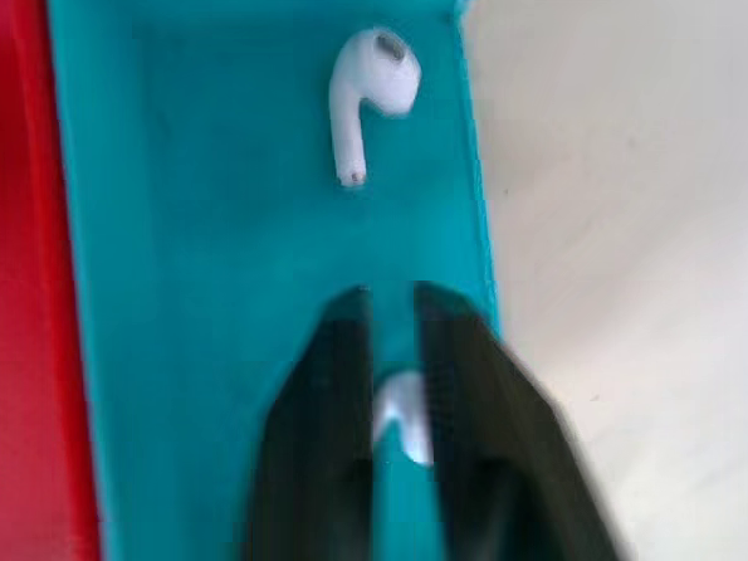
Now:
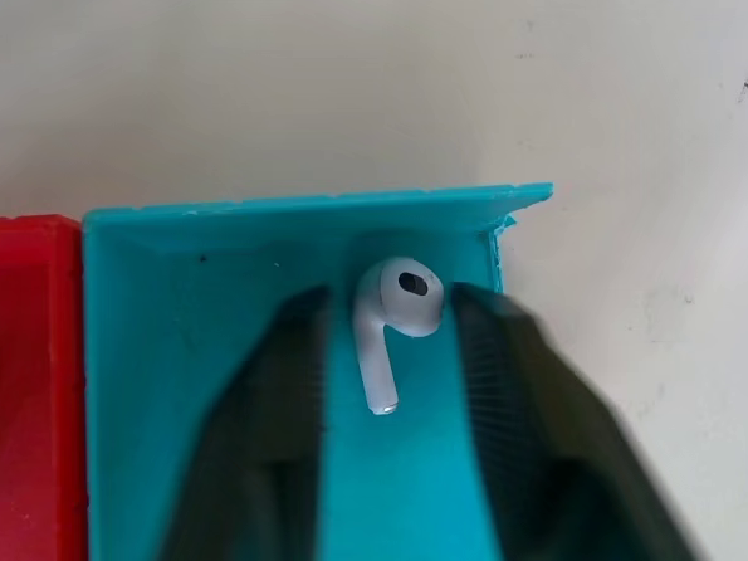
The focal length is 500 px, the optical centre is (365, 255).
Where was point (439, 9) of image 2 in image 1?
out of view
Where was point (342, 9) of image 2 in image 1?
out of view
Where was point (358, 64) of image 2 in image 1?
out of view
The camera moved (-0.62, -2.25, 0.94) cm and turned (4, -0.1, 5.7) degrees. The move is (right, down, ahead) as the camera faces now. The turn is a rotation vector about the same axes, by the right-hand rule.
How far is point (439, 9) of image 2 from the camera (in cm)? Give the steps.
Match in image 1: out of view, so can't triangulate
Depth by eye ≈ 12.7 cm
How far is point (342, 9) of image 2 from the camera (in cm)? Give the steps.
Match in image 1: out of view, so can't triangulate
Depth by eye ≈ 12.4 cm
